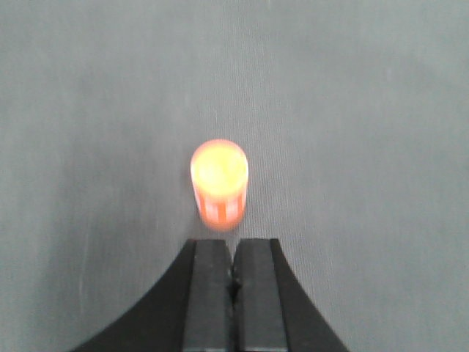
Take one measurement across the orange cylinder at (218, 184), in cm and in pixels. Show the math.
Physical span ≈ 4.1 cm
Edges: (193, 184), (247, 184)
Apparent span = 247 - 193 = 54 px
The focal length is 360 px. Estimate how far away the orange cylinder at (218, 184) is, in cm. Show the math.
Distance from the camera = focal length × physical span / apparent span = 360 × 4.1 / 54 = 27.3 cm
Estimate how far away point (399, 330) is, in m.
0.299
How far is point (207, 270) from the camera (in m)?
0.097
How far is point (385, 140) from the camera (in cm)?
37.8
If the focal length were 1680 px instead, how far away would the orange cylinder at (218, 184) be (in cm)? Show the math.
Distance from the camera = focal length × physical span / apparent span = 1680 × 4.1 / 54 = 127.6 cm
